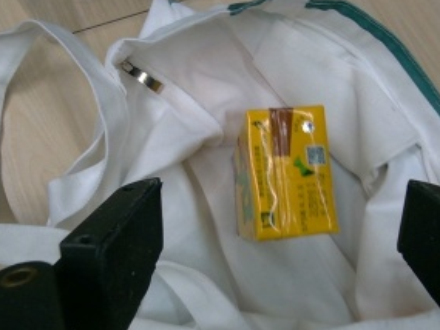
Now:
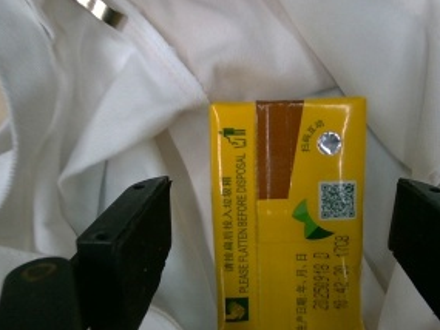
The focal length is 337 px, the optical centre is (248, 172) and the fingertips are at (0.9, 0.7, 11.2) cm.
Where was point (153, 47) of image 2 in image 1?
[183, 102]
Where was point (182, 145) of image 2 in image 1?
[199, 171]
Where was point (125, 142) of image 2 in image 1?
[169, 160]
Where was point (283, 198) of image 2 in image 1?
[287, 155]
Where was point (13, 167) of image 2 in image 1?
[103, 171]
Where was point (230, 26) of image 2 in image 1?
[232, 89]
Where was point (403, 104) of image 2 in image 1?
[348, 132]
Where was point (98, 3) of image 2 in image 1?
[145, 76]
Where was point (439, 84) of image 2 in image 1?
[366, 115]
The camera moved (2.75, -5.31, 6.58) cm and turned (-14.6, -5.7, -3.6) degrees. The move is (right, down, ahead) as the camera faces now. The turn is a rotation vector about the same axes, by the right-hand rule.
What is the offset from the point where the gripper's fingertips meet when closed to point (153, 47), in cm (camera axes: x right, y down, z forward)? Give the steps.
Same point in image 1: (183, 102)
Lens distortion: small
With the camera's turn undone = (183, 102) rotated by (14.6, 5.7, 3.6) degrees = (221, 4)
Disparity in x = 221 - 153 = 68 px
Pixels from centre = 221 - 248 = -27 px
Depth = (focal length * move right - pixels from centre * move ahead) / disparity = (337 * 2.75 - (-27) * 6.58) / 68 = (926.75 - (-177.66)) / 68 = 1104.41 / 68 = 16.2 cm
Right of the camera = (x - centre x) * depth / focal length = (153 - 248) * 16.2 / 337 = -4.6 cm
Down from the camera = (y - centre y) * depth / focal length = (47 - 172) * 16.2 / 337 = -6.0 cm
From the fingertips = (right, down, depth) - fingertips = (-4.6, -6.0, 16.2) - (0.9, 0.7, 11.2) = (-5.5, -6.7, 5.0) cm
Between the fingers? no
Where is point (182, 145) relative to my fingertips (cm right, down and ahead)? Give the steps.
Same point in image 1: (199, 171)
Lens distortion: small
With the camera's turn undone = (199, 171) rotated by (14.6, 5.7, 3.6) degrees = (235, 81)
Disparity in y = 81 - 145 = -64 px
Pixels from centre = 81 - 172 = -91 px
Depth = (focal length * move down - pixels from centre * move ahead) / disparity = (337 * (-5.31) - (-91) * 6.58) / (-64) = (-1789.47 - (-598.78)) / (-64) = -1190.69 / (-64) = 18.6 cm
Right of the camera = (x - centre x) * depth / focal length = (182 - 248) * 18.6 / 337 = -3.6 cm
Down from the camera = (y - centre y) * depth / focal length = (145 - 172) * 18.6 / 337 = -1.5 cm
From the fingertips = (right, down, depth) - fingertips = (-3.6, -1.5, 18.6) - (0.9, 0.7, 11.2) = (-4.5, -2.2, 7.4) cm
Between the fingers? no
